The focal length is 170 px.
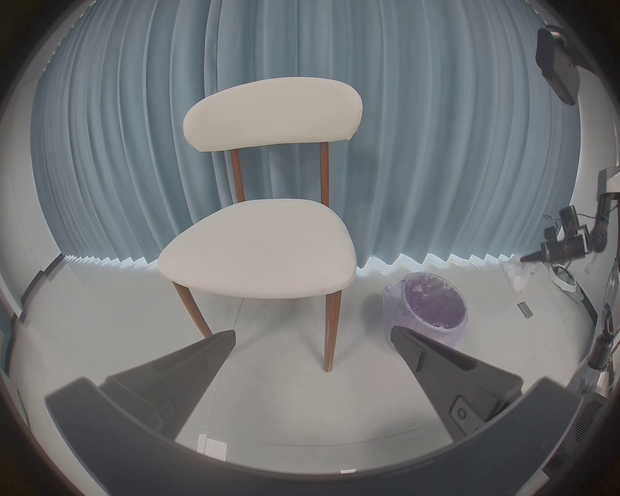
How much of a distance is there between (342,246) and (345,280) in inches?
2.84

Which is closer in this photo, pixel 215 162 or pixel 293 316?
pixel 215 162

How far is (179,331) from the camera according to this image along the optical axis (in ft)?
1.827

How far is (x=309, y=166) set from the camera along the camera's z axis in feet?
2.068

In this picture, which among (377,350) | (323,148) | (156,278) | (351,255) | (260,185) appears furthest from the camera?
(156,278)

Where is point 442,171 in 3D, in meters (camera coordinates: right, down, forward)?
(0.590, -0.341, 0.582)

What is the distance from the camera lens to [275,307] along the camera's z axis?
0.698 metres

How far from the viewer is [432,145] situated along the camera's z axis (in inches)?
21.12

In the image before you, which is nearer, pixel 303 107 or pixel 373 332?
pixel 303 107

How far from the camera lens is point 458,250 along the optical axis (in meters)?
0.893

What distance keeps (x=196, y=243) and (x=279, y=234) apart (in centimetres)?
17.8

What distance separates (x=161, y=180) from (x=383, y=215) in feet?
3.398

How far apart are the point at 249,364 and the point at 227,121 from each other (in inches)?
29.61

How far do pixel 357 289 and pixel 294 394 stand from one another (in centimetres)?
51.3

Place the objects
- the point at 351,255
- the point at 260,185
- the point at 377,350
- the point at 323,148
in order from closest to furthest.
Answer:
the point at 351,255 < the point at 323,148 < the point at 377,350 < the point at 260,185

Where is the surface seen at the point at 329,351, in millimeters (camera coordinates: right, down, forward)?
(55, 284, 416)

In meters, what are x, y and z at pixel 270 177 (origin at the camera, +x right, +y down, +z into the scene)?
(-0.143, -0.256, 0.570)

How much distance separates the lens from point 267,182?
0.617m

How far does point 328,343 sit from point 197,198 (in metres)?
0.761

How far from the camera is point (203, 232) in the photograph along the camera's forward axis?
338 mm

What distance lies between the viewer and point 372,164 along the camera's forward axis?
567mm

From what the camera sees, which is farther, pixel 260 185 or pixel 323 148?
pixel 260 185

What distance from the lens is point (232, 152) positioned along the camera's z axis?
1.505ft
